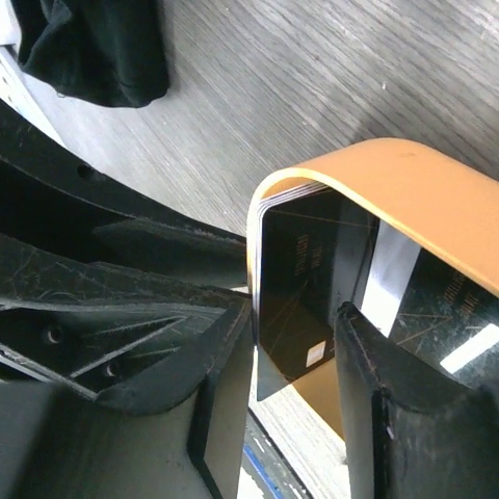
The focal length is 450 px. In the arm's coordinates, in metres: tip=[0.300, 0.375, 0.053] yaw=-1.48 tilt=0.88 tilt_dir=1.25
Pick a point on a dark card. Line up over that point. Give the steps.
Dark card: at (298, 301)
Spot straight below the gripper: (336, 285)
Gap right in the image ≈ -0.005 m
Gap up in the image ≈ -0.004 m
Image right, in the arm's axes = (cos(yaw), sin(yaw)) = (cos(-1.48), sin(-1.48)) = (0.091, -0.996)
Image up, in the arm's axes = (-sin(yaw), cos(yaw)) = (0.996, 0.091)
Move = gap right · image right + gap up · image up = -0.005 · (0.091, -0.996) + (-0.004) · (0.996, 0.091) = (-0.004, 0.005) m
Target = tip + move = (0.300, 0.375) + (-0.004, 0.005) = (0.296, 0.380) m
Distance to move = √((-0.004)² + 0.005²) = 0.006 m
Already lined up (within 0.02 m)? 0.006 < 0.02, so yes
